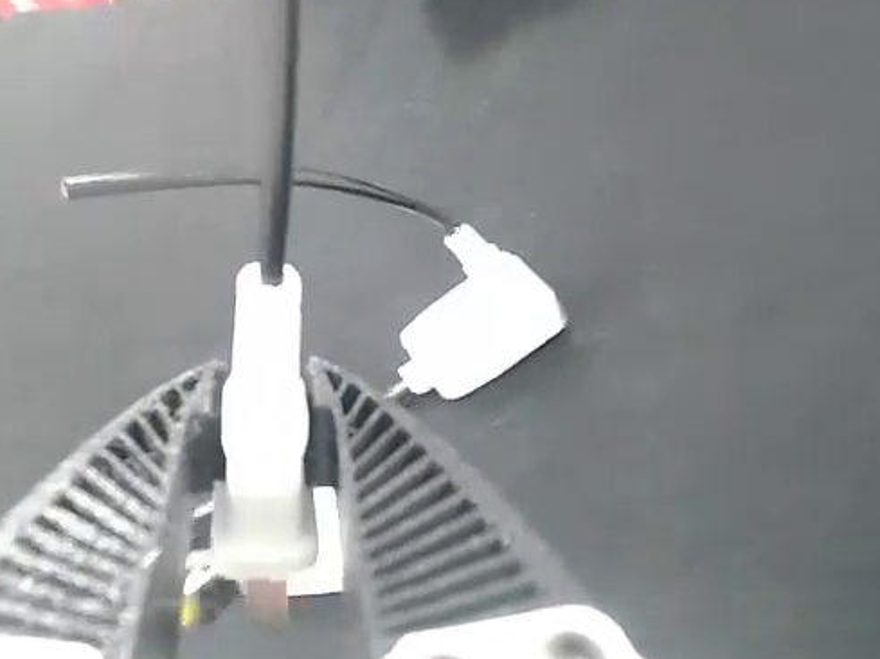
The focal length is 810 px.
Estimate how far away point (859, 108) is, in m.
0.287
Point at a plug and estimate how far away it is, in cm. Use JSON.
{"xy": [502, 310], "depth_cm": 27.9}
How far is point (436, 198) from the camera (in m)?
0.358
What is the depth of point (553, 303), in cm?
28.1
